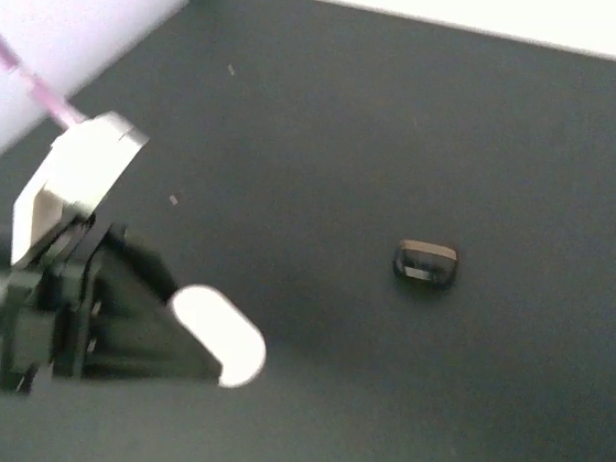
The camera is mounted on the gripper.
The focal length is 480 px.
<question>need distance the surface at (84, 12) to the surface at (114, 153)
Reply in plain English.</question>
<answer>The surface at (84, 12) and the surface at (114, 153) are 63.6 centimetres apart.</answer>
<question>What's the camera depth reading for the surface at (503, 129)? Reply in plain English.</question>
<answer>From the lens, the surface at (503, 129) is about 51.1 centimetres away.</answer>
<question>Given the surface at (177, 76) and the surface at (24, 320), return the one farther from the camera. Reply in plain English.</question>
<answer>Comparing how far the surface at (177, 76) and the surface at (24, 320) are from the camera, the farther is the surface at (177, 76).</answer>
